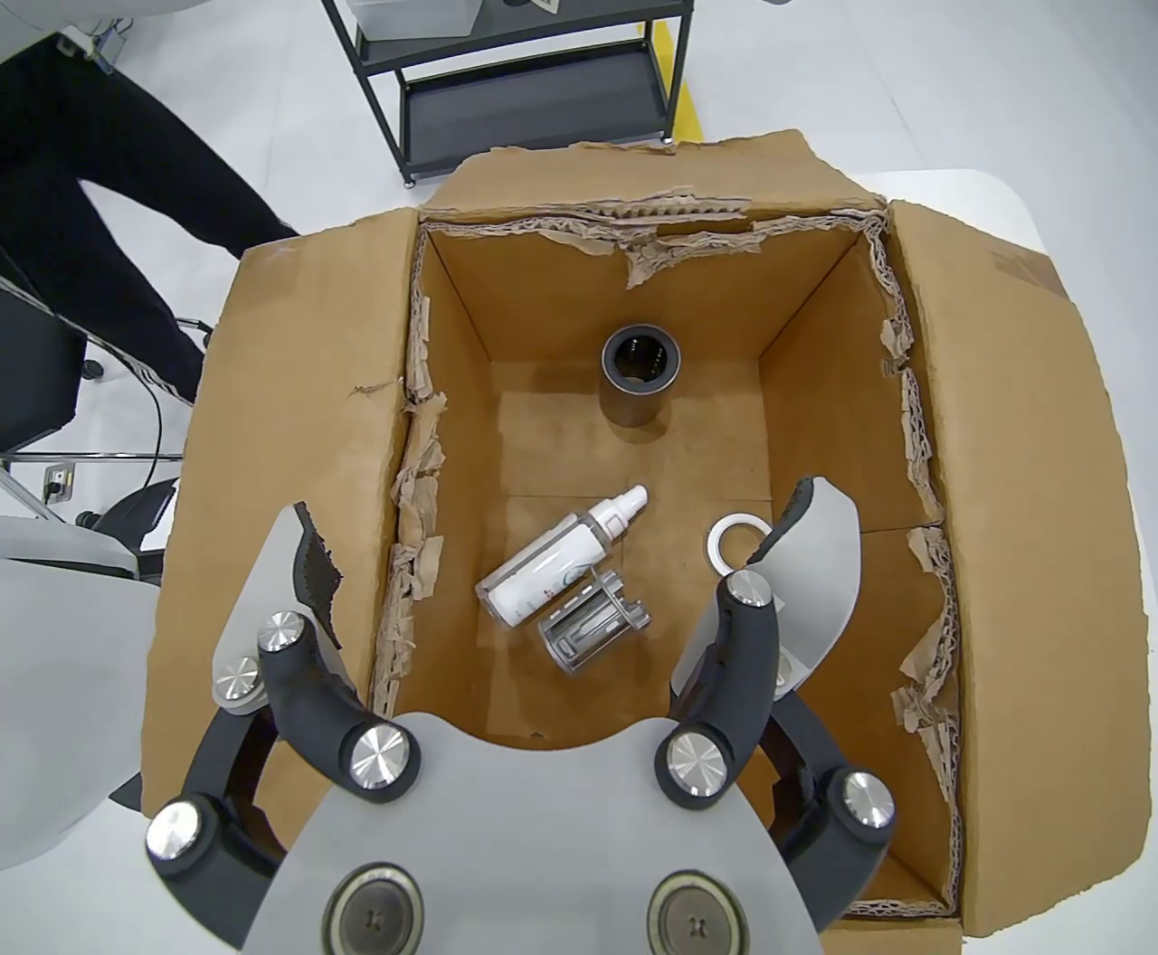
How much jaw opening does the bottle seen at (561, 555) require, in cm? Something like 3.8 centimetres.
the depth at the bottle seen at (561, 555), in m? Looks like 0.295 metres.
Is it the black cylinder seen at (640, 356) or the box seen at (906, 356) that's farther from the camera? The black cylinder, I'd say.
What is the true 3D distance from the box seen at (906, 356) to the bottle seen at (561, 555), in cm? That's roughly 21.9 centimetres.
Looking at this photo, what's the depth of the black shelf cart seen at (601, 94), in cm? 124.0 centimetres, roughly.
